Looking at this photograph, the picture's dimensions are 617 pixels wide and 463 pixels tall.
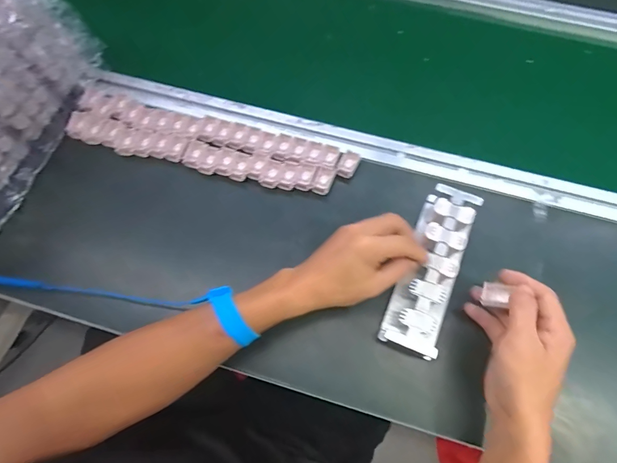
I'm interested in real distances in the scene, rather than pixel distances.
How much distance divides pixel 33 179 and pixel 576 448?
0.70 metres

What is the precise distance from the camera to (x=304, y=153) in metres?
0.48

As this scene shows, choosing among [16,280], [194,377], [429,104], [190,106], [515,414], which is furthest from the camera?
[429,104]

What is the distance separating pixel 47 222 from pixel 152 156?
0.17 meters

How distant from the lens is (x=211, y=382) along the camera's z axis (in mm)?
475

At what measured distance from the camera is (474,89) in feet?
2.02

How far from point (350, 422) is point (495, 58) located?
608mm

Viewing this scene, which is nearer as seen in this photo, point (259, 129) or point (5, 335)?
point (259, 129)

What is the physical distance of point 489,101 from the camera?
0.62m

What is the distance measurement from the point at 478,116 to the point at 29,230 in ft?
2.40

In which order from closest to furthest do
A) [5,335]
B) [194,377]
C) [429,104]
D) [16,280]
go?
[194,377]
[16,280]
[429,104]
[5,335]

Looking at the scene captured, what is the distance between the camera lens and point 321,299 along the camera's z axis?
344 millimetres

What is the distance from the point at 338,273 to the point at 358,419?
0.769ft

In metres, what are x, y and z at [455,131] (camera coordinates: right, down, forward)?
(0.284, -0.193, 0.664)

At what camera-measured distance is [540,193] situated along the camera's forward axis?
1.457 feet

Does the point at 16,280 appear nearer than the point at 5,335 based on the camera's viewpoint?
Yes

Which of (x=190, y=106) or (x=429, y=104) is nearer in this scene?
(x=190, y=106)

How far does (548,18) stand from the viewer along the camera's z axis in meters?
0.57

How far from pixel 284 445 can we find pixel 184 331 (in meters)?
0.21

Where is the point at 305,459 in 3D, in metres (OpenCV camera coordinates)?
(-0.002, 0.276, 0.433)

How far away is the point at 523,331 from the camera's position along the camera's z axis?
298 mm

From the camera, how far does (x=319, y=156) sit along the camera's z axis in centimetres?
47.7

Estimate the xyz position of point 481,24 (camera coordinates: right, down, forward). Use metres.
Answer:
(0.278, -0.331, 0.551)
